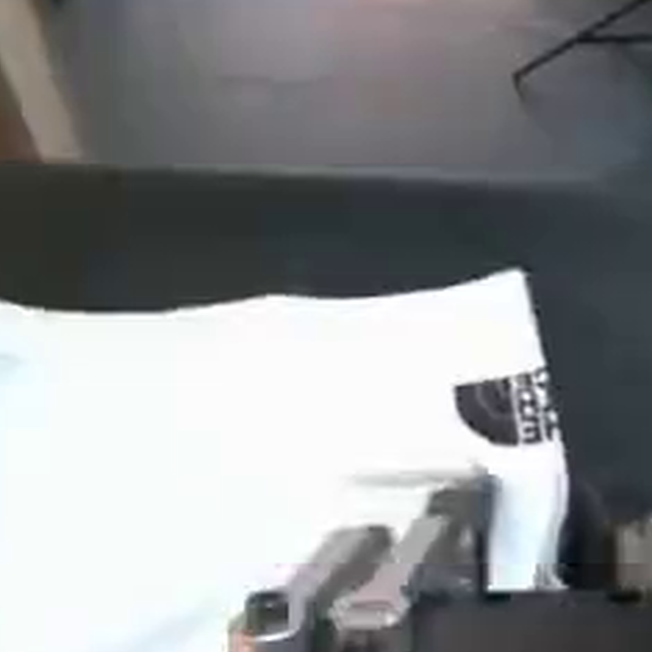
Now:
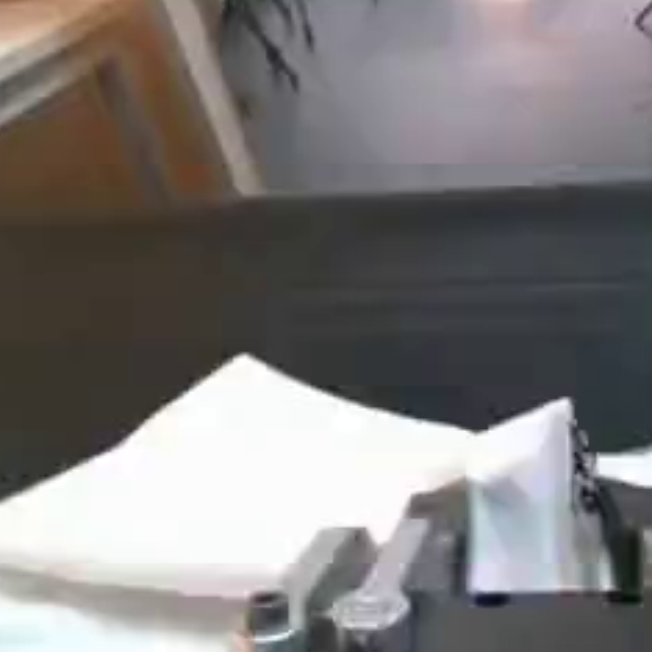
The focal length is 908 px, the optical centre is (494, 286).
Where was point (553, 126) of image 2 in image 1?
[402, 49]
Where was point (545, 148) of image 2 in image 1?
[392, 72]
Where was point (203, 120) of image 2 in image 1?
out of view
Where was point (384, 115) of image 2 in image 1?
[220, 20]
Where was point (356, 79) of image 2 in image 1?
out of view
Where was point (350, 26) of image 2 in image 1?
out of view
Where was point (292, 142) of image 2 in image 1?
[114, 42]
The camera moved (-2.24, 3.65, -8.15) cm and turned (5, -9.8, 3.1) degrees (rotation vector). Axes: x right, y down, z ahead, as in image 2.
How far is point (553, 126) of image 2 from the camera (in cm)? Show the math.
Match in image 1: (402, 49)
Lens distortion: small
Corrected for the turn = (402, 49) rotated by (-5, 9.8, -3.1) degrees = (548, 134)
Shift in y = 134 - 126 = 8 px, too small to triangulate
Depth by eye ≈ 258.6 cm
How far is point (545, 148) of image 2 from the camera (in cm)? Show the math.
Match in image 1: (392, 72)
Lens distortion: small
Corrected for the turn = (392, 72) rotated by (-5, 9.8, -3.1) degrees = (539, 157)
Shift in y = 157 - 148 = 9 px, too small to triangulate
Depth by eye ≈ 246.7 cm
